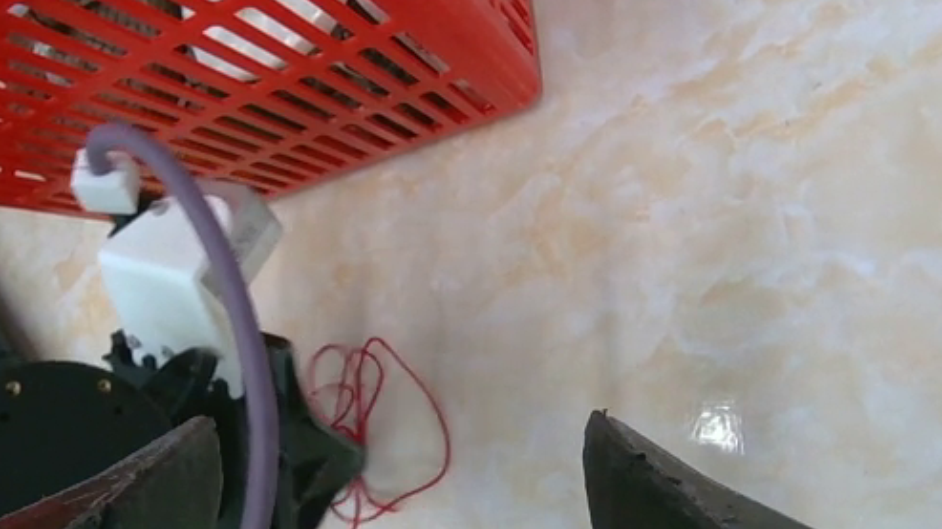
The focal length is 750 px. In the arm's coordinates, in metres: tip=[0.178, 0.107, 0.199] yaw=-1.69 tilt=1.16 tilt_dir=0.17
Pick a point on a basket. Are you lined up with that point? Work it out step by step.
Basket: pixel (297, 21)
Spot straight below the gripper: (664, 458)
Gap right in the image ≈ -0.072 m
Gap up in the image ≈ 0.141 m
Image right, in the arm's axes = (cos(yaw), sin(yaw)) = (cos(-1.69), sin(-1.69)) = (-0.119, -0.993)
Image up, in the arm's axes = (-sin(yaw), cos(yaw)) = (0.993, -0.119)
Move = gap right * image right + gap up * image up = -0.072 * (-0.119, -0.993) + 0.141 * (0.993, -0.119) = (0.149, 0.055) m
New position = tip + move = (0.178, 0.107) + (0.149, 0.055) = (0.327, 0.162) m
Length of the move = sqrt(0.149^2 + 0.055^2) = 0.159 m
Lined up (within 0.02 m)? 0.159 >= 0.02, so no
